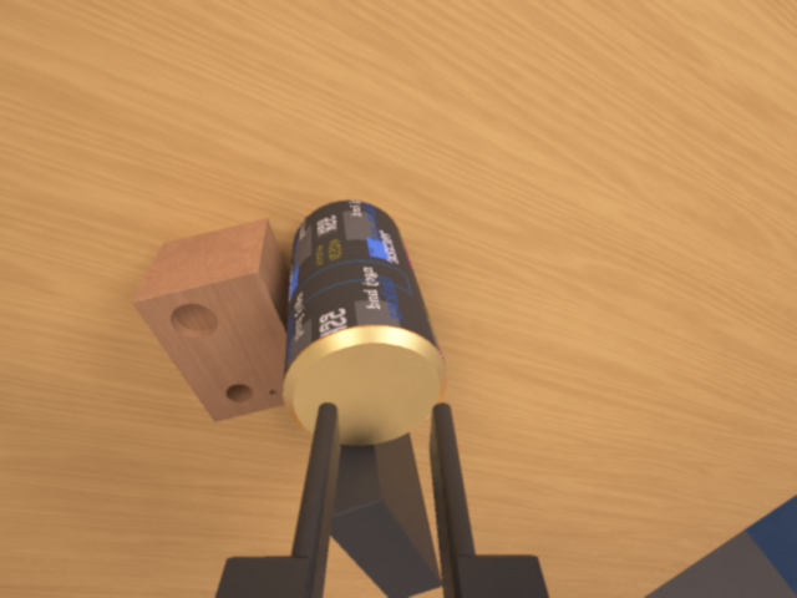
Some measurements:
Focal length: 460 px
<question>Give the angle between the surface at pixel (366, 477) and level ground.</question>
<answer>Around 90°</answer>
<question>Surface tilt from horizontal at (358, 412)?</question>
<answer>Around 0°</answer>
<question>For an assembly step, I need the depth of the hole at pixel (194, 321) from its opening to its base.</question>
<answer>Around 0.6 centimeters</answer>
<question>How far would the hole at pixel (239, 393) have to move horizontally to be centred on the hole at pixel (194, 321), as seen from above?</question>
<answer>Around 5.4 centimeters</answer>
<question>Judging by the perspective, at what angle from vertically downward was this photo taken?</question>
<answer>Around 37°</answer>
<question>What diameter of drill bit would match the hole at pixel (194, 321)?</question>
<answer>Around 2.2 centimeters</answer>
